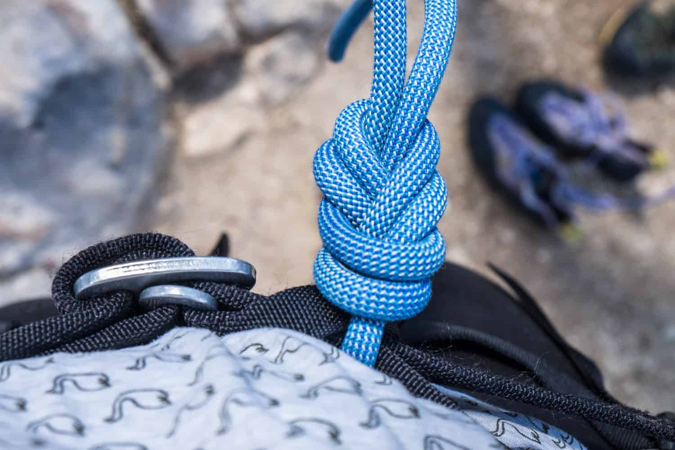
Q: What distance separates the spot at pixel (68, 192) from the climbing shoe at (586, 128) (inches)?
A: 29.9 inches
Q: Depth estimate for the spot at pixel (652, 384), please. (Unit: inches)
A: 44.4 inches
Q: I'd like the distance from the camera to the spot at pixel (496, 34). (Unit: inches)
A: 49.3 inches
Q: Would you say the climbing shoe at (586, 128) sits under 90 inches away from the camera?
A: Yep
Q: depth from camera for the spot at pixel (645, 357)
(Unit: inches)
A: 45.0 inches
Q: Any idea how far the spot at pixel (496, 34) is from the spot at pixel (645, 357) (inches)?
A: 20.8 inches
Q: What is the depth value of the spot at pixel (68, 192) (inches)?
A: 42.7 inches
